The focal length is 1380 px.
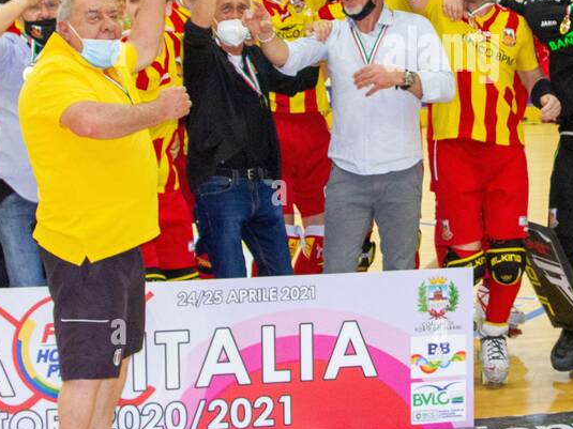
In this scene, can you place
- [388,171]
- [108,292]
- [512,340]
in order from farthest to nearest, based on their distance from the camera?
1. [512,340]
2. [388,171]
3. [108,292]

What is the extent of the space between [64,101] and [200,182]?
158 centimetres

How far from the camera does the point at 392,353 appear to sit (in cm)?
592

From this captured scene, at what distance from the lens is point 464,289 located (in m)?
5.95

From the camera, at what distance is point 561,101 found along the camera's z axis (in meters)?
6.71

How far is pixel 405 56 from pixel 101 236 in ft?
6.50

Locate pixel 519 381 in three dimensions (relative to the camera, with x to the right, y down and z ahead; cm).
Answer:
(115, 82, 681)

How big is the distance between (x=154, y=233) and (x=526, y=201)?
82.4 inches

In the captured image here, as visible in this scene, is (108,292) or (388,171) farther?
(388,171)

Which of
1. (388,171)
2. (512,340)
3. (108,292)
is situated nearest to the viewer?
(108,292)

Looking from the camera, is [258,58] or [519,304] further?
[519,304]

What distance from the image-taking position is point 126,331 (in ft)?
17.1

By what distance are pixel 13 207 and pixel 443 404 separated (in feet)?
6.81

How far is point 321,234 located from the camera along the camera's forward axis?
7762 millimetres

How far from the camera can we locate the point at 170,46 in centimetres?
654

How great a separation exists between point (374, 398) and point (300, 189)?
1.94 metres

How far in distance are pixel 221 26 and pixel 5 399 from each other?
1819 mm

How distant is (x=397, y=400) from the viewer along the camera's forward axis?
5.96 meters

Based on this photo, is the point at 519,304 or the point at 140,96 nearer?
the point at 140,96

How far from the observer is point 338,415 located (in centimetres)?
591

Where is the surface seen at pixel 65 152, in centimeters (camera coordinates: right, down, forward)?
(-78, -22, 501)

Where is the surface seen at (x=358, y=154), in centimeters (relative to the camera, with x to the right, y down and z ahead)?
(33, -27, 633)

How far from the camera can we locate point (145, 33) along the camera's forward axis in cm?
529
